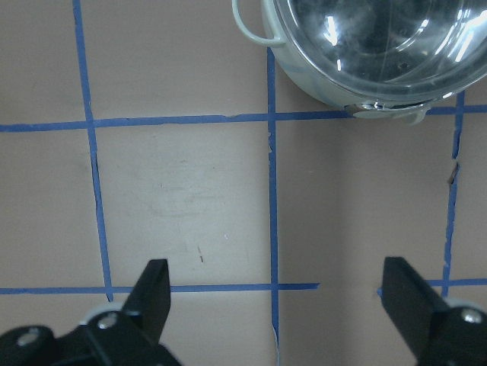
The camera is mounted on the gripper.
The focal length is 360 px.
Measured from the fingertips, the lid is 32.9 centimetres away.
